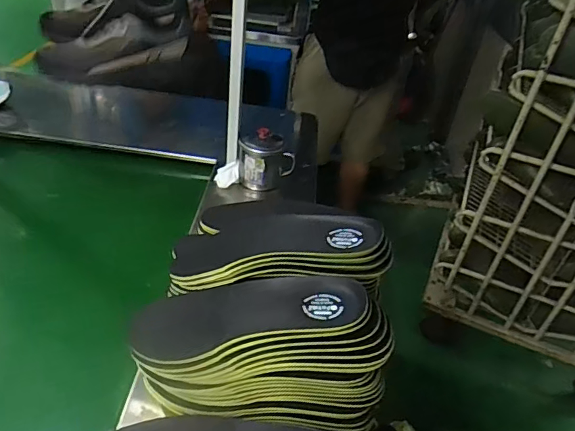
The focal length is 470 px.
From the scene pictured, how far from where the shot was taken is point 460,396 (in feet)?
4.971

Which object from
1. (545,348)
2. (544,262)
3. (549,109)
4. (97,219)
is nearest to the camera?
(97,219)

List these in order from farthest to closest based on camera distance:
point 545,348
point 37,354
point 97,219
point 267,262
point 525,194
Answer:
point 545,348, point 525,194, point 97,219, point 37,354, point 267,262

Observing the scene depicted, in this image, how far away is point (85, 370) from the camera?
25.39 inches

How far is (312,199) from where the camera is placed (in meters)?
1.070

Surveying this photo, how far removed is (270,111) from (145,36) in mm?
401

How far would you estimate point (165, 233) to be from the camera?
0.873m

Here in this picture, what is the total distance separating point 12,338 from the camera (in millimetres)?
675

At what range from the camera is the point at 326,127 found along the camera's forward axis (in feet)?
6.126

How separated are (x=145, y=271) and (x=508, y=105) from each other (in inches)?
39.31

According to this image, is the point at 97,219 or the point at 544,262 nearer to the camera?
the point at 97,219

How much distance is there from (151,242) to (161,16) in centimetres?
53.5

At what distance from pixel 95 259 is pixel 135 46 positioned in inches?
18.18

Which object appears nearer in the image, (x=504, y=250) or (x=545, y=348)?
(x=504, y=250)

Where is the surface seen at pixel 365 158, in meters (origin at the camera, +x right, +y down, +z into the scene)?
(0.314, -0.228, 1.882)

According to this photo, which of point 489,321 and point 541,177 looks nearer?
point 541,177

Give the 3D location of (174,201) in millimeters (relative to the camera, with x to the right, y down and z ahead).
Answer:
(-235, -29, 973)

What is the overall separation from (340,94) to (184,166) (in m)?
0.876

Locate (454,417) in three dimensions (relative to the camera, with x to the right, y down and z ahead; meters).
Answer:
(0.530, 0.642, 1.490)

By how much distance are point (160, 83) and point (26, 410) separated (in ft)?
4.862

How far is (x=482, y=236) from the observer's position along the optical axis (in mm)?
1455

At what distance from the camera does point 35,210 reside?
0.915 m

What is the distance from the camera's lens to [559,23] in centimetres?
101.8
